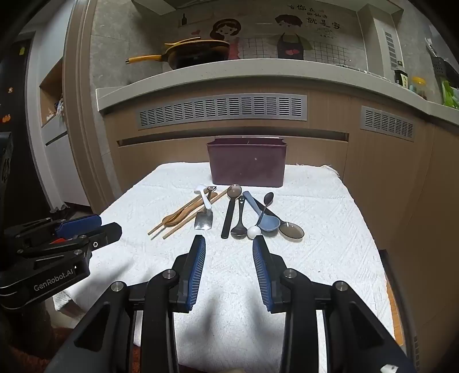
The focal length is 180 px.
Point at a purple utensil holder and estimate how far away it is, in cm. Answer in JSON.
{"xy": [243, 161], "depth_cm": 40.1}
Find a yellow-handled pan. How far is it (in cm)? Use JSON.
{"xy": [188, 52], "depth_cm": 54.2}
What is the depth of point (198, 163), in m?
0.60
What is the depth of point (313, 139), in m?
0.48
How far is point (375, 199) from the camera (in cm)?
51.3
